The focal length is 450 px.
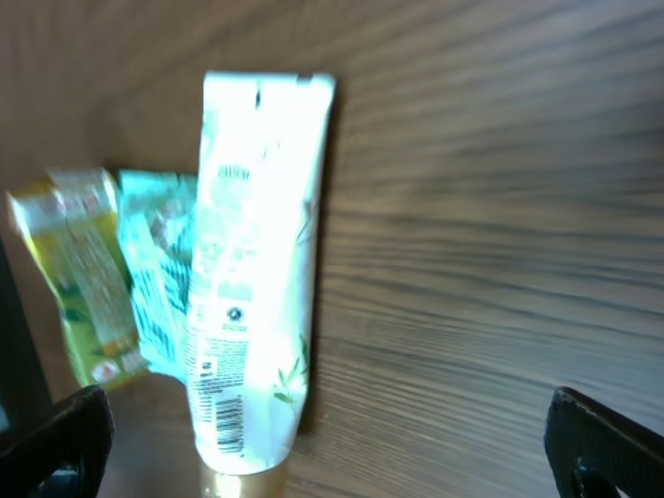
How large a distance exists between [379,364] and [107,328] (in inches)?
6.51

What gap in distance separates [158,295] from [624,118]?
0.228 m

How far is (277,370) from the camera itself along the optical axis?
8.65 inches

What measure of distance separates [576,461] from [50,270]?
259mm

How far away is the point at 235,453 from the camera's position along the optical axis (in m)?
0.215

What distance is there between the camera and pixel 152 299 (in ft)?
0.828

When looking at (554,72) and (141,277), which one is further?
(141,277)

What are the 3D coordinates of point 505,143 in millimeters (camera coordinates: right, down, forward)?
(60, -37, 155)

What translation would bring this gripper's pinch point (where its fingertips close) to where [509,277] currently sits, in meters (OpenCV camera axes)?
(0.068, -0.024, 0.074)

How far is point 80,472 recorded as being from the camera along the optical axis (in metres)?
0.083

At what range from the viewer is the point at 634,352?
153 millimetres

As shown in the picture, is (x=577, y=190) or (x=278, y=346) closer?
(x=577, y=190)

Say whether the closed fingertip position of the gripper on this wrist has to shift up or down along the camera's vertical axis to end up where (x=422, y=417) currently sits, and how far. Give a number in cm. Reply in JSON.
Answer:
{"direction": "down", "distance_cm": 4.5}

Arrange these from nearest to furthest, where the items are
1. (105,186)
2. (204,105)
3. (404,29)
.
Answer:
(404,29) < (204,105) < (105,186)

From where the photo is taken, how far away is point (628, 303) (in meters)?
0.149

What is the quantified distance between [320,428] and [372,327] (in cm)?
8.3

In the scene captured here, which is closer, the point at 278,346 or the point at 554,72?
the point at 554,72

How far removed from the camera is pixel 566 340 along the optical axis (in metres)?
0.164

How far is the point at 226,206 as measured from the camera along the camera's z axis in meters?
0.196

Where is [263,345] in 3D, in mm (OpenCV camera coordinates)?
(-32, 45, 208)

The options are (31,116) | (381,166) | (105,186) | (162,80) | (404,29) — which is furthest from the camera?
(31,116)

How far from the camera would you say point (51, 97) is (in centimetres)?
30.8

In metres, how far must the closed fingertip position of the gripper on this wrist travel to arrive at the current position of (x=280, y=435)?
0.145

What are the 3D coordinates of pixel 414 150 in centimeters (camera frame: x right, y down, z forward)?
(3.2, -3.8, 17.4)

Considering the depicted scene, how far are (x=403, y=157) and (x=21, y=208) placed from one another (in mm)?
202

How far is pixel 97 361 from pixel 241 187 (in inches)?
6.25

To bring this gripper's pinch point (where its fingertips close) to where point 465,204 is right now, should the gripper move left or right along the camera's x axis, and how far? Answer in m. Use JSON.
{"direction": "right", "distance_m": 0.052}
